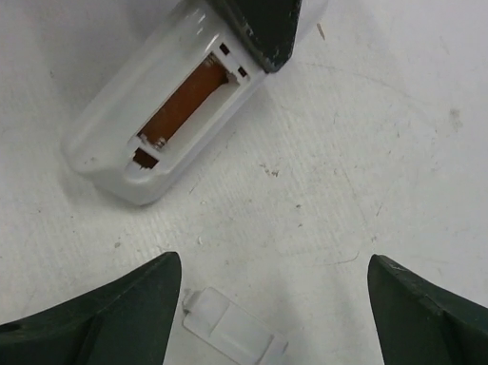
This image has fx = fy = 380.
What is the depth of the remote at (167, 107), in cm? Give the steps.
Physical size ≈ 4.5 cm
Edges: (123, 68), (207, 142)
Apparent size = √((207 − 123)² + (142 − 68)²) = 112 px
Depth = focal length × physical size ÷ apparent size = 380 × 4.5 ÷ 112 = 15.3 cm
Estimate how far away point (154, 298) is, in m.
0.12
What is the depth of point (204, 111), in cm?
16.0
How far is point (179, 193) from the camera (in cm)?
19.4
